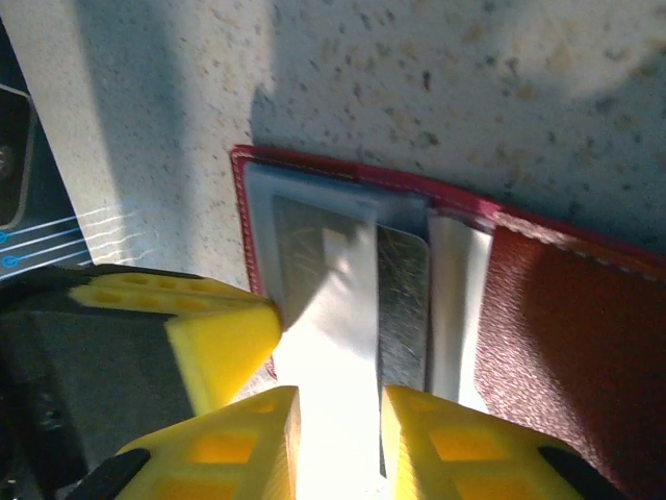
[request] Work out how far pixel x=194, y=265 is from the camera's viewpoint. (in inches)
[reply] 9.2 in.
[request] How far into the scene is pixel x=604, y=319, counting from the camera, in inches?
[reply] 2.7 in.
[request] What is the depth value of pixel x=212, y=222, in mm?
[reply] 191 mm.
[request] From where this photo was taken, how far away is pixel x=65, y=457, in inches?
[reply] 4.8 in.
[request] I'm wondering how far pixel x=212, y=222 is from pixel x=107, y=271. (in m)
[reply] 0.055 m.
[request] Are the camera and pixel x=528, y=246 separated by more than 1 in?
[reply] Yes.
